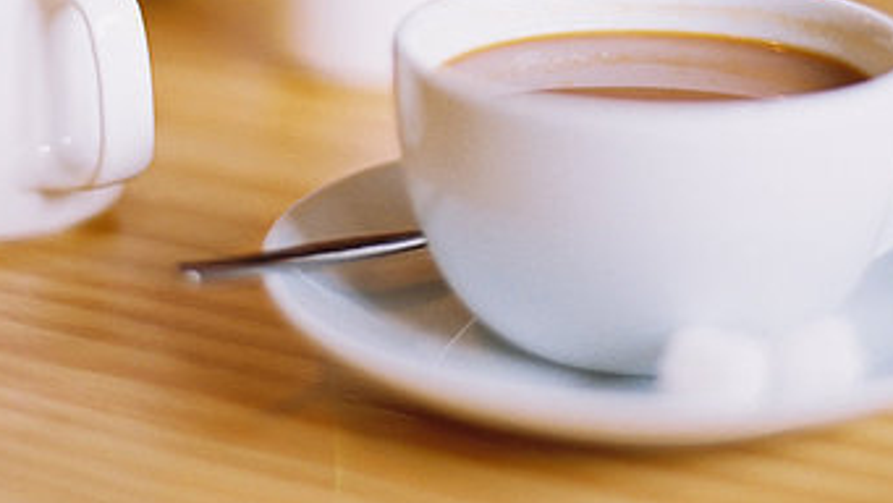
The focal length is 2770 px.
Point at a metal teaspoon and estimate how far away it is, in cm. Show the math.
Pixel: (305, 255)
Edge pixels: (179, 271), (422, 239)
Span in the image = √((422 − 179)² + (271 − 239)²) = 245 px
Actual span ≈ 5.2 cm
Depth = focal length × actual span ÷ span in the image = 2770 × 5.2 ÷ 245 = 58.8 cm
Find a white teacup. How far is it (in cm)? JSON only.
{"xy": [669, 166], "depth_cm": 52.8}
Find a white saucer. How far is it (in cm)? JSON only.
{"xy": [527, 394], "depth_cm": 52.7}
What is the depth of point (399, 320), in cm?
57.6
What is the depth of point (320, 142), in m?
0.725
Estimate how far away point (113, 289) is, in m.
0.623
